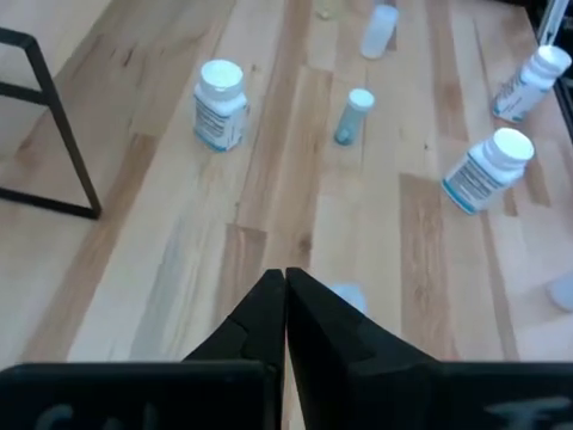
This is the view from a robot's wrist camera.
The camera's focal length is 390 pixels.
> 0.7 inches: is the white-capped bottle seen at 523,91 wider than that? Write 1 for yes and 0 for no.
1
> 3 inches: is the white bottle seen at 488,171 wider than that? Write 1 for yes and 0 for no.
0
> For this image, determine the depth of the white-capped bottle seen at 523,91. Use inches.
Approximately 18 inches.
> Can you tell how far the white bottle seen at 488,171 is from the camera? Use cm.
I'd say 37 centimeters.
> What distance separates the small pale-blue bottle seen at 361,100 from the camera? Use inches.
The small pale-blue bottle seen at 361,100 sits about 15 inches away.
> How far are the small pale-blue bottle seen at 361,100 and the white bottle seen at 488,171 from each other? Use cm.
Estimated: 14 centimeters.
